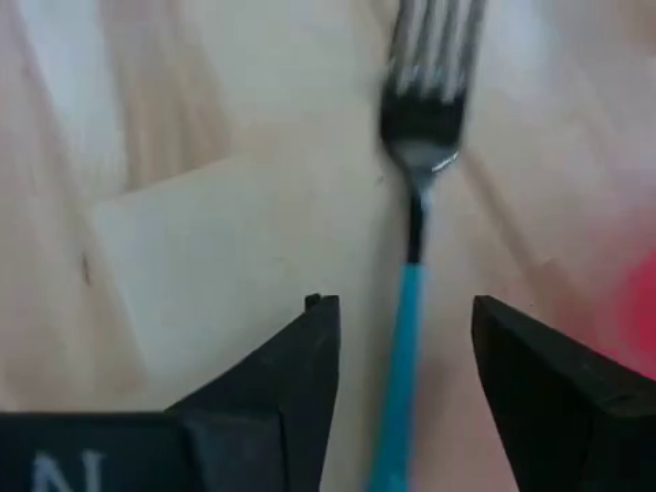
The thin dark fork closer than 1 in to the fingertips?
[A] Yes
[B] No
B
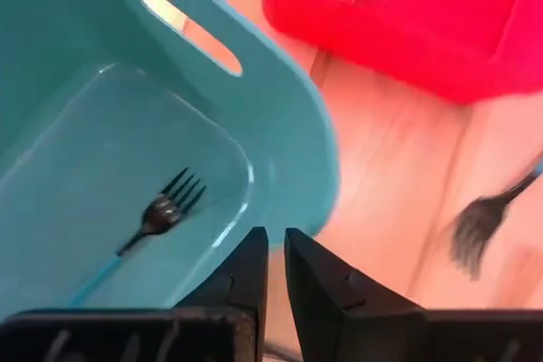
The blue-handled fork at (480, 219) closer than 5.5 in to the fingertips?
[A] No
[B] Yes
A
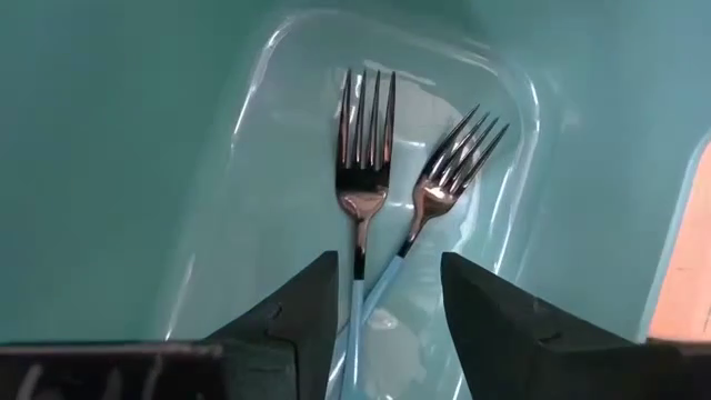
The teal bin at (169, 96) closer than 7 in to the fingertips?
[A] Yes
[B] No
A
